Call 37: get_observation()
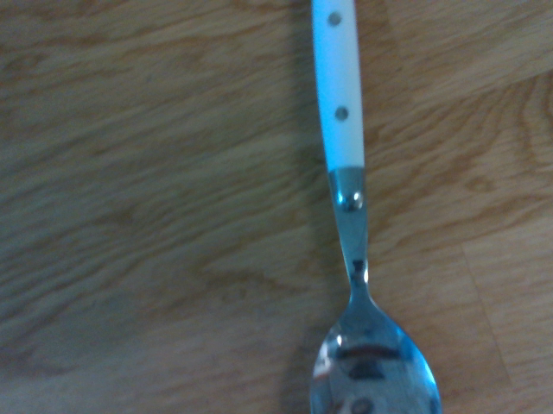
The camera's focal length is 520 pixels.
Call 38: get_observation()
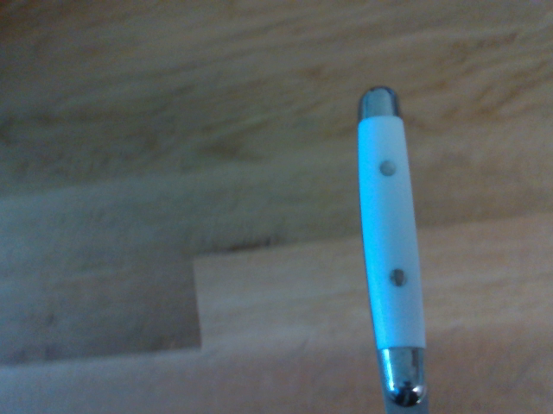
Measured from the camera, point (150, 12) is 331 mm away.
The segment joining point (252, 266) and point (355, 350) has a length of 72 mm.
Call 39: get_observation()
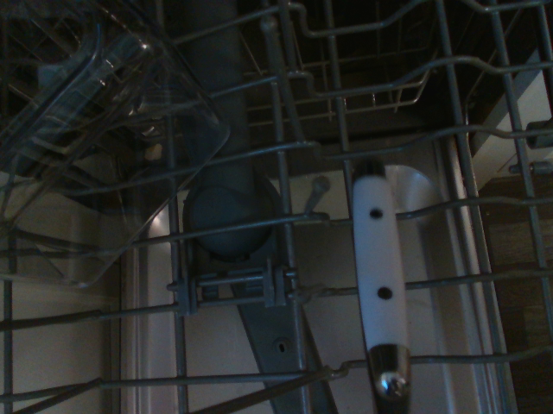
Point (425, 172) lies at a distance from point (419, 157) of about 19 mm.
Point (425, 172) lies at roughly 617 mm from the camera.
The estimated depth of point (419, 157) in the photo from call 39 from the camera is 622 mm.
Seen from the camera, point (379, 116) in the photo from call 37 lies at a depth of 200 mm.
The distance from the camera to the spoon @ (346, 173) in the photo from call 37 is 186 mm.
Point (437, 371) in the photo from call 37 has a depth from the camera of 188 mm.
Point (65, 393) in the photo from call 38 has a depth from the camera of 305 mm.
